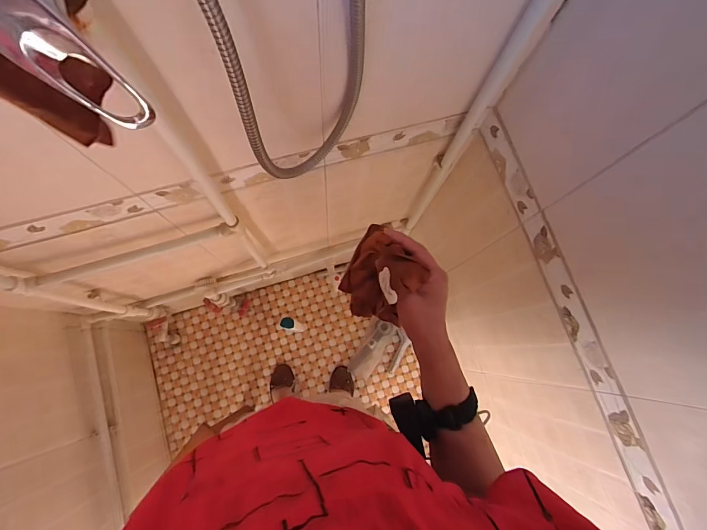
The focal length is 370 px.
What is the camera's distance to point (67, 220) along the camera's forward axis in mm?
593

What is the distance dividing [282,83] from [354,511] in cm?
43.8

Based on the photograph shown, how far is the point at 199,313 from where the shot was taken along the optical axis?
4.766 feet

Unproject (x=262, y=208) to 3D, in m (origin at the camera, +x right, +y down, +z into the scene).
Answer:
(-0.190, -0.117, 0.774)

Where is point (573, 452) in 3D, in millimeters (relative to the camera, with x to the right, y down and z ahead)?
(416, 355, 705)

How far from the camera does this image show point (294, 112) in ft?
1.654

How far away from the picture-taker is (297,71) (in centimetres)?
43.4

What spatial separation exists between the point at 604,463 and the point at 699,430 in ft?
0.713

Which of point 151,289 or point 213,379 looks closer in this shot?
point 151,289

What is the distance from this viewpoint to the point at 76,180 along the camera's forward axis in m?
0.527

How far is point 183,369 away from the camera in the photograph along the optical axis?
55.52 inches

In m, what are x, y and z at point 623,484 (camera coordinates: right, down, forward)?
(0.435, 0.354, 0.599)

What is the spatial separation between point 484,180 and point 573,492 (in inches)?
25.11

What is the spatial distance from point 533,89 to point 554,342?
1.408ft

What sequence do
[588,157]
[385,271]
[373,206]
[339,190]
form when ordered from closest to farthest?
1. [385,271]
2. [588,157]
3. [339,190]
4. [373,206]

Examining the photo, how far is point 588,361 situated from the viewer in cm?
59.9

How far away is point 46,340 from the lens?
0.880m

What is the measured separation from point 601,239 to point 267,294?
1202 millimetres

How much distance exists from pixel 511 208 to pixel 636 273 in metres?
0.249

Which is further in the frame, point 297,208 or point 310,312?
point 310,312

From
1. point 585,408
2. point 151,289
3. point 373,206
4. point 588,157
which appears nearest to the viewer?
point 588,157

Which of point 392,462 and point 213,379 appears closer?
point 392,462

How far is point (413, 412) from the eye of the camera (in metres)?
0.439
